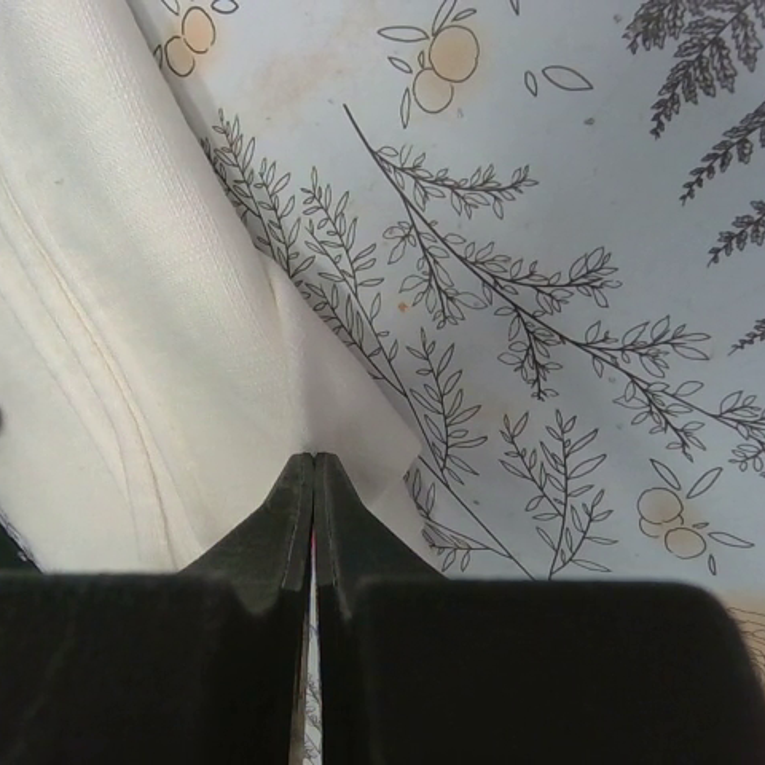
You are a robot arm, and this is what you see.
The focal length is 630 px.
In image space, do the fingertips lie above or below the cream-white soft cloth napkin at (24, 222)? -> In the shot, the fingertips are below the cream-white soft cloth napkin at (24, 222).
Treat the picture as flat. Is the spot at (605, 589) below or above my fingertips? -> In the picture, the spot at (605, 589) is below the fingertips.
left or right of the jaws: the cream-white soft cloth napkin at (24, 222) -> From what I can see, left.
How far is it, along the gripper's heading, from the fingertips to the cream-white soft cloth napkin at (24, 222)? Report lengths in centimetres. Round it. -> Still 7 centimeters.
